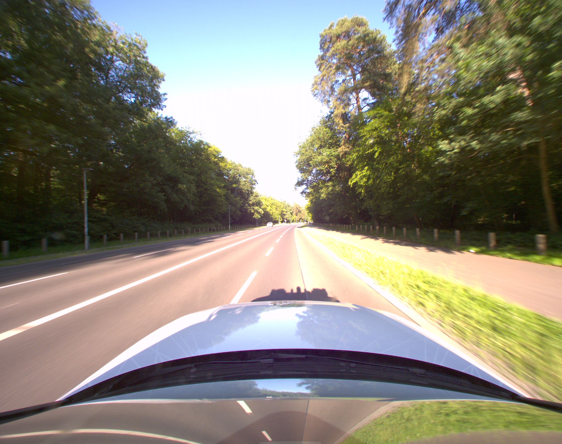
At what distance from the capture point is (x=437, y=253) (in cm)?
892

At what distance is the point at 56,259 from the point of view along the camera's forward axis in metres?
8.87

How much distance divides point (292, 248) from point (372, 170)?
32.8 ft

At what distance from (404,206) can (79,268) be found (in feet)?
67.0

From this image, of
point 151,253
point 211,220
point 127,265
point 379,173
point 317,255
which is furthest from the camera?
point 211,220

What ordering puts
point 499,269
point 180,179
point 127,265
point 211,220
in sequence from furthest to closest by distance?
point 211,220, point 180,179, point 127,265, point 499,269

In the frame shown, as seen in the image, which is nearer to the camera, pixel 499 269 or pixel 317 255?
pixel 499 269

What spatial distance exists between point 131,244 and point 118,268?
10.2 metres

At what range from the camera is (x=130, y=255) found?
10.2 metres

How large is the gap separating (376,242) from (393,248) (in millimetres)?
3240

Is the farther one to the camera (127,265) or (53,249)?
(53,249)

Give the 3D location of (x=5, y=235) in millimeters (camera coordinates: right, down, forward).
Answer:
(-15479, 804, 11666)

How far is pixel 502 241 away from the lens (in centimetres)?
903

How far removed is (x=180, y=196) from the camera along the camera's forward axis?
27567 mm

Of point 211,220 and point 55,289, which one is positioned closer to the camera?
point 55,289

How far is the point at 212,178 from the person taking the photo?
3668cm

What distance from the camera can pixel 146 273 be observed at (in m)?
6.54

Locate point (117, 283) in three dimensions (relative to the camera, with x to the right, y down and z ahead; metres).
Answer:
(-4.33, 1.60, 5.45)

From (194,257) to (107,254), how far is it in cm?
490

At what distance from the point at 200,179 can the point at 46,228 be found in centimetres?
2390

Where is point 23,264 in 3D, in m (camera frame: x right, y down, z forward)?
(-9.74, 1.62, 7.83)

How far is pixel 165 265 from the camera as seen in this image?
25.1 feet

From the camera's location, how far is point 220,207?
3774 centimetres
